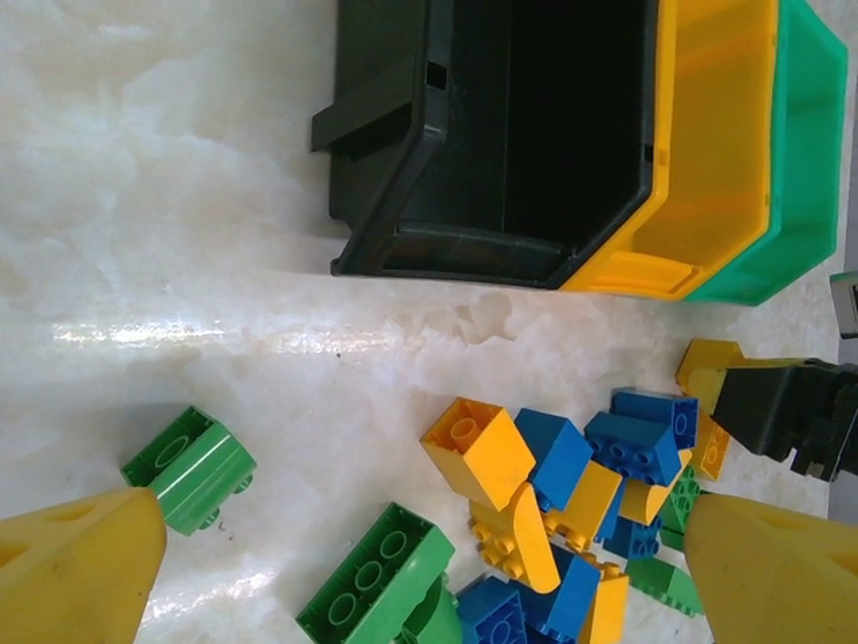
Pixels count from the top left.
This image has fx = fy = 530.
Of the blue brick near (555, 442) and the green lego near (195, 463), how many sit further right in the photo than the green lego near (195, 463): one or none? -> one
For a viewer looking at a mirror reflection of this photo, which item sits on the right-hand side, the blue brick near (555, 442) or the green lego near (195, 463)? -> the green lego
